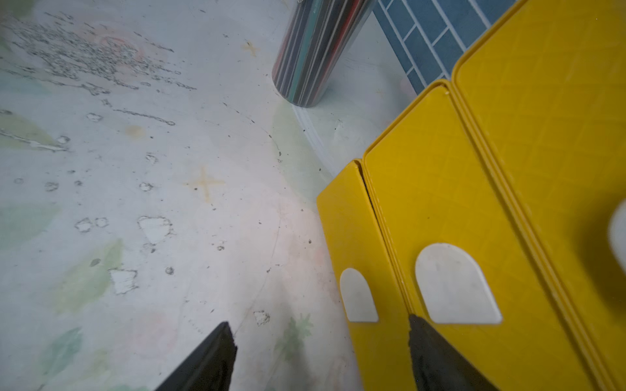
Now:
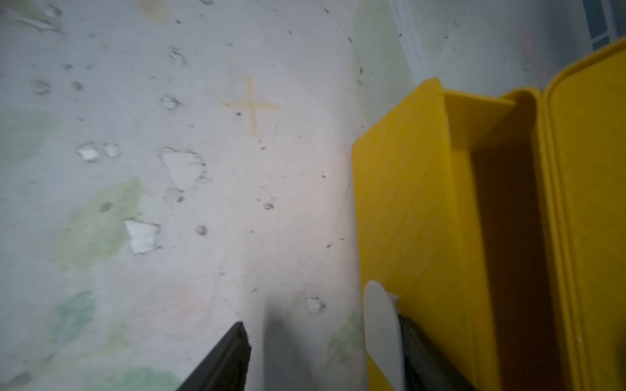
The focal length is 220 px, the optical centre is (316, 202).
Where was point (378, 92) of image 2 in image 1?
[293, 165]
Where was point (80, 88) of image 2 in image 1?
[80, 184]
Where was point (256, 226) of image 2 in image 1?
[211, 263]
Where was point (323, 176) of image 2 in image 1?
[259, 223]
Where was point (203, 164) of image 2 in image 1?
[170, 224]
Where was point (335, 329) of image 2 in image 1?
[279, 333]
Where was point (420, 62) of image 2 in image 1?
[320, 144]
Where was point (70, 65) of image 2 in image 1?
[74, 170]
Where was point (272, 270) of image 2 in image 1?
[225, 293]
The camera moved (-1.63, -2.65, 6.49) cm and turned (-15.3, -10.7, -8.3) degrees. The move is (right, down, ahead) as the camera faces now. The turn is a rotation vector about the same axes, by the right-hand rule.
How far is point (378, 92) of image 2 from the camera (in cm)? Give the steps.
Same point in image 1: (293, 165)
Lens distortion: small, but non-square pixels can throw off triangulation
Depth ~ 16.3 cm
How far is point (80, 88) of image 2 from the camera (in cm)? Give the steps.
Same point in image 1: (80, 184)
Lens distortion: small, but non-square pixels can throw off triangulation
Depth ~ 10.4 cm
